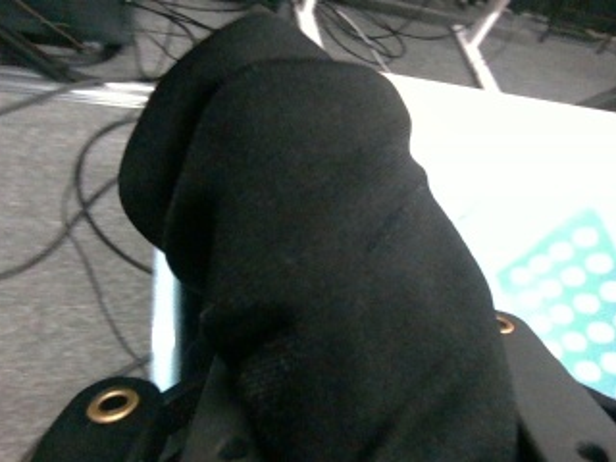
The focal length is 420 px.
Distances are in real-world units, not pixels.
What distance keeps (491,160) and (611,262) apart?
0.566ft

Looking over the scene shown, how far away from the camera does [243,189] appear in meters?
0.07

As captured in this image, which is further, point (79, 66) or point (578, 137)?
point (79, 66)

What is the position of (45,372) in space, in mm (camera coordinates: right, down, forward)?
(-514, 277, 822)

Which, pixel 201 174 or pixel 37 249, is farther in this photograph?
pixel 37 249

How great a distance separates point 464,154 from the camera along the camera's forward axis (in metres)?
0.35

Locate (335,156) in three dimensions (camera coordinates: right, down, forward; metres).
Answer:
(0.004, -0.012, 0.066)

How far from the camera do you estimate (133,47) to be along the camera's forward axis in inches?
50.18

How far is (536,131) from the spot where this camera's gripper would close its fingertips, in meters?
0.39

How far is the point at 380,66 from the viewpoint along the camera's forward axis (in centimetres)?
156.5

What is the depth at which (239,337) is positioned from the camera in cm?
6.3

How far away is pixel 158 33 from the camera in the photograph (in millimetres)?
1334

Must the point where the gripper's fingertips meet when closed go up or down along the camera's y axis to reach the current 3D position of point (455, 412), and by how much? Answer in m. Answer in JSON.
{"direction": "down", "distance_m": 0.018}

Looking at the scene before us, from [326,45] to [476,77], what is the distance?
2.128 feet

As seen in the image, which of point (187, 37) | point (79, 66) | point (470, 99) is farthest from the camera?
point (187, 37)

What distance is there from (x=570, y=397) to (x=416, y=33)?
195.4 centimetres

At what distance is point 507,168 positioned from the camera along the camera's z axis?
0.35 meters

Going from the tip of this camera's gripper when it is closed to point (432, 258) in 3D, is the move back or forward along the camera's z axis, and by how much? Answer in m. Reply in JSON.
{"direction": "back", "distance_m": 0.046}

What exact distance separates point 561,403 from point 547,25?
105.01 inches

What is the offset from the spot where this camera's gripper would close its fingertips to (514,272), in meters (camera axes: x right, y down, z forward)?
(0.114, 0.018, 0.138)

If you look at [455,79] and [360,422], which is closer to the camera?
[360,422]

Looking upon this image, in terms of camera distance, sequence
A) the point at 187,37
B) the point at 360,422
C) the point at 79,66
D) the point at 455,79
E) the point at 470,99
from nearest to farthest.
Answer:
the point at 360,422 → the point at 470,99 → the point at 79,66 → the point at 187,37 → the point at 455,79

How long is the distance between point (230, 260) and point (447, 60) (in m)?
1.91

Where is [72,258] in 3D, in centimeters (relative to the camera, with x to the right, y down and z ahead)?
(-52.7, 6.3, 94.0)

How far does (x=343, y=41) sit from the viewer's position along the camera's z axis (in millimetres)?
1584

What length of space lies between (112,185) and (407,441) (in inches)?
44.17

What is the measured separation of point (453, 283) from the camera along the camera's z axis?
0.07m
